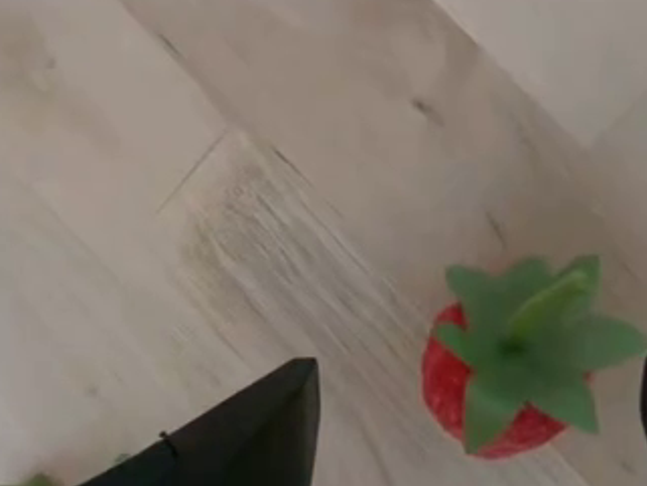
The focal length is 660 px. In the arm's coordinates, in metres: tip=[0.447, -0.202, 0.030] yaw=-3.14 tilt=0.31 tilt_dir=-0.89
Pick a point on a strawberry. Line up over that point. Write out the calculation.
Strawberry: at (500, 386)
Going straight down, the gripper lands at: (482, 373)
Error right in the image ≈ 0.003 m
Error up in the image ≈ -0.002 m
Image right, in the arm's axes = (cos(yaw), sin(yaw)) = (cos(-3.14), sin(-3.14)) = (-1.000, -0.002)
Image up, in the arm's axes = (-sin(yaw), cos(yaw)) = (0.002, -1.000)
Move = error right × image right + error up × image up = 0.003 × (-1.000, -0.002) + (-0.002) × (0.002, -1.000) = (-0.003, 0.002) m
New position = tip + move = (0.447, -0.202) + (-0.003, 0.002) = (0.444, -0.200) m
Length of the move = √((-0.003)² + 0.002²) = 0.004 m
Lined up before the move (within 0.02 m)? 0.004 < 0.02, so yes
